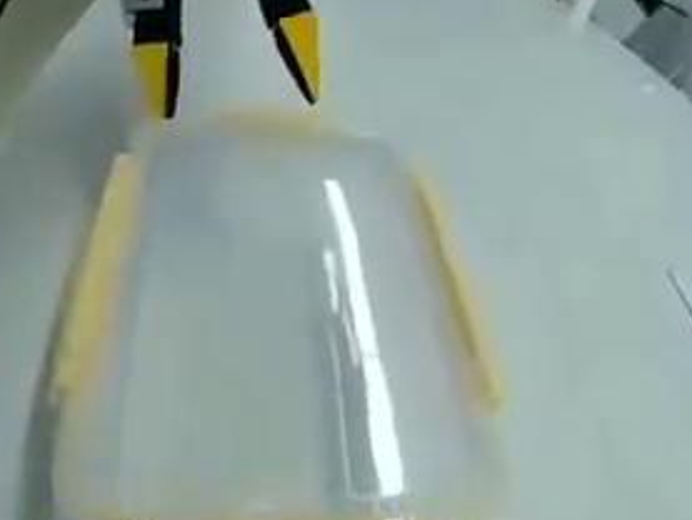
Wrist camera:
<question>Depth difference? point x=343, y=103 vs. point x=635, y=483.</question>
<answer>Roughly 22.8 cm.</answer>
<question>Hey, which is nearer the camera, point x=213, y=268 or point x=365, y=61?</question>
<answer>Point x=213, y=268.</answer>
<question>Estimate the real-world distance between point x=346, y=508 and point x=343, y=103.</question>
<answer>Roughly 36.6 cm.</answer>
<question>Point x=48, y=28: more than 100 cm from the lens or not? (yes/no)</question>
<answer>Yes.</answer>
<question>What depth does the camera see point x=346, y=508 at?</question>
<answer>Roughly 20.8 cm.</answer>
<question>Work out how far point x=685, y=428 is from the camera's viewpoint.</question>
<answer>Roughly 28.6 cm.</answer>
